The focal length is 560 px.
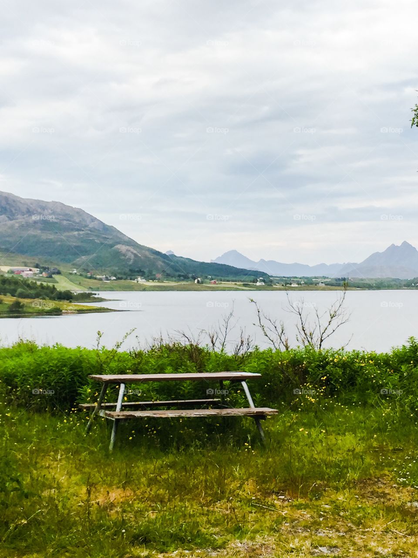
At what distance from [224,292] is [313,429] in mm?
10236

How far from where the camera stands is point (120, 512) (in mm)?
5355

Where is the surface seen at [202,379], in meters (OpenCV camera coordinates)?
(-0.10, 1.46, 8.18)

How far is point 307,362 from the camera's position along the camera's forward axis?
11.2 meters

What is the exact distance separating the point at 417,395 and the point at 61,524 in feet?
22.6

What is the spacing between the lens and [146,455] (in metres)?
7.30

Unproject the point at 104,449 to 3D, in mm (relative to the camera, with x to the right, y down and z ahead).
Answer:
(-1379, 2254, 7402)

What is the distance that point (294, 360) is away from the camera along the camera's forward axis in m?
11.3

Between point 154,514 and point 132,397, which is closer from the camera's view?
point 154,514

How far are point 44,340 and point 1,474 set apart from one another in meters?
7.81

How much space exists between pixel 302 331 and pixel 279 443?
536cm

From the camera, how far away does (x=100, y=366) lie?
975 centimetres

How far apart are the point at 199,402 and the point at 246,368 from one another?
1.77m

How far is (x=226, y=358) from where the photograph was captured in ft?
34.4

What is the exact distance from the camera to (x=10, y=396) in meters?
9.39

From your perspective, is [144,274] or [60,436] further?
[144,274]

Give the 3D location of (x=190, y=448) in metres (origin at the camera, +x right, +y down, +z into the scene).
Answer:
(-0.25, 2.24, 7.40)

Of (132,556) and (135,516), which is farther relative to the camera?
(135,516)

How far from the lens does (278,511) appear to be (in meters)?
5.64

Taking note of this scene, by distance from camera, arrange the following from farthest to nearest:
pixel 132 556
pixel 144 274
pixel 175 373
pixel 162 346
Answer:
pixel 144 274 → pixel 162 346 → pixel 175 373 → pixel 132 556

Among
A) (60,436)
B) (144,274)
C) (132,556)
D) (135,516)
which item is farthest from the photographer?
(144,274)

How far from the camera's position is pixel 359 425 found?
9.05 m

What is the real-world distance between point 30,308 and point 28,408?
41646 millimetres
